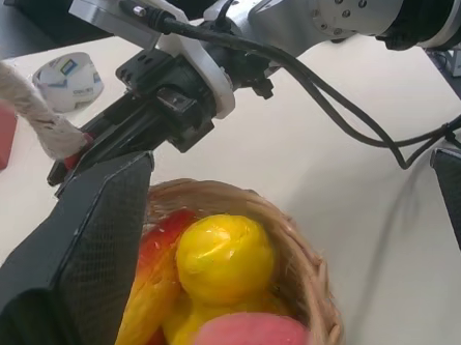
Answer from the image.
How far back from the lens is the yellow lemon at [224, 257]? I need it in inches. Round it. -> About 10 in
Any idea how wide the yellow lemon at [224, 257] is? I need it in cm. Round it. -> About 6 cm
